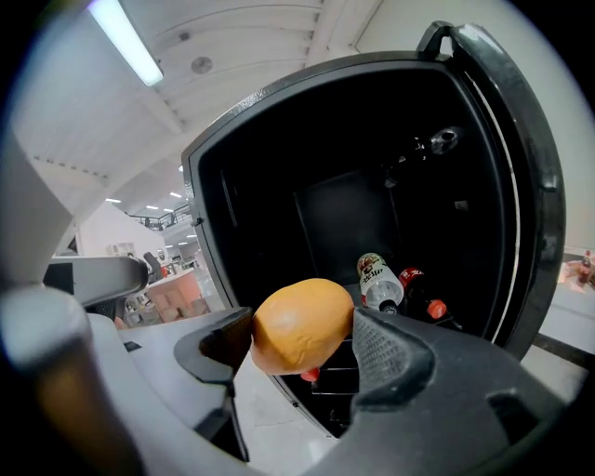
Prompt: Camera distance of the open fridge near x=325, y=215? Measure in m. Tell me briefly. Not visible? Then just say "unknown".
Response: The depth is 0.413 m.

